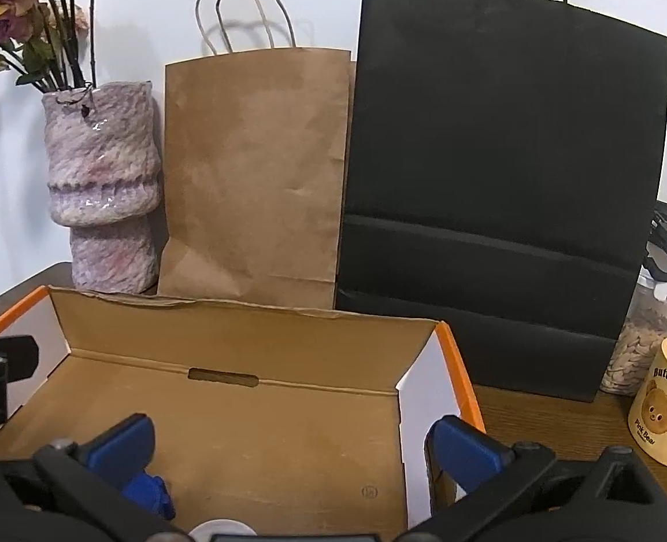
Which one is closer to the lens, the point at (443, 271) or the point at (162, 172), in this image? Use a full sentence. Of the point at (443, 271) and the point at (162, 172), nearest the camera position is the point at (443, 271).
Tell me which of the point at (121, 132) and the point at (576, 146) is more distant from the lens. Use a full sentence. Of the point at (121, 132) and the point at (576, 146), the one farther from the camera is the point at (121, 132).
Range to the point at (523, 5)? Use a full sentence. Looking through the camera, the point at (523, 5) is about 0.257 m away.
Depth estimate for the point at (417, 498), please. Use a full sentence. The estimated depth of the point at (417, 498) from the camera is 0.220 m.
